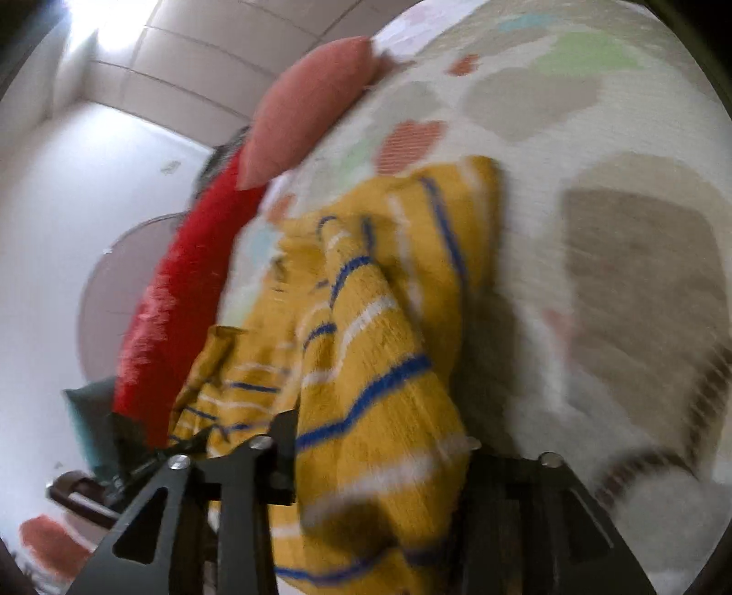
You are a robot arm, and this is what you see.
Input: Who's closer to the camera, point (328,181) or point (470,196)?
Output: Point (470,196).
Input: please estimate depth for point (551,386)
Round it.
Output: Approx. 0.08 m.
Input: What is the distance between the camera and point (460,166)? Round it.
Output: Approx. 0.13 m.
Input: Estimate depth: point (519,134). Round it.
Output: Approx. 0.12 m.
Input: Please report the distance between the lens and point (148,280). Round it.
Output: Approx. 1.26 m.
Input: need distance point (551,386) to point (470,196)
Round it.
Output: Approx. 0.09 m.
